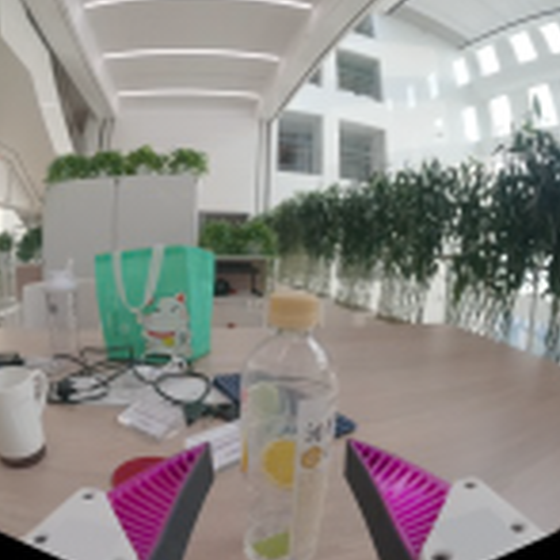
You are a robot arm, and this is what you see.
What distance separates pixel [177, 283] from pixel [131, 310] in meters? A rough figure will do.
roughly 0.1 m

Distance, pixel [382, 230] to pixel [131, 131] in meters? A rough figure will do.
roughly 6.6 m

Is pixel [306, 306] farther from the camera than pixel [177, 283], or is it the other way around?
pixel [177, 283]

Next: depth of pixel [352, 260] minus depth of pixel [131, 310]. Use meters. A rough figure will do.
roughly 3.3 m

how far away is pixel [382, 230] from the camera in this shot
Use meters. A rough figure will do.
roughly 3.3 m

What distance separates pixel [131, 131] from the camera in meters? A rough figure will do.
roughly 6.9 m

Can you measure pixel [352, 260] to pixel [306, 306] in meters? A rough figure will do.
roughly 3.8 m

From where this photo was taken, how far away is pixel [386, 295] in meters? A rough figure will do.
roughly 3.4 m

